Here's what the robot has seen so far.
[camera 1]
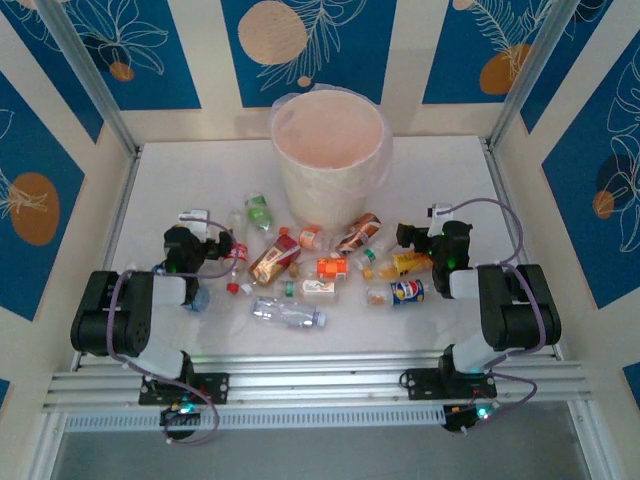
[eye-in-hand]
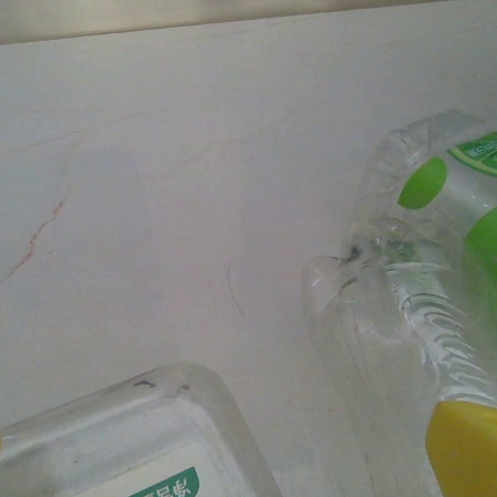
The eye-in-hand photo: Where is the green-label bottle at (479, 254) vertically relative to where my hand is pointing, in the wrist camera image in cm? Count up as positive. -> 1.0
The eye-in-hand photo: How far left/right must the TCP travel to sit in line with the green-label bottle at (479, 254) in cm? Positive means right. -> 9.4
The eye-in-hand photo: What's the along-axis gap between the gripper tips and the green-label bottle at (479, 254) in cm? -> 6.7
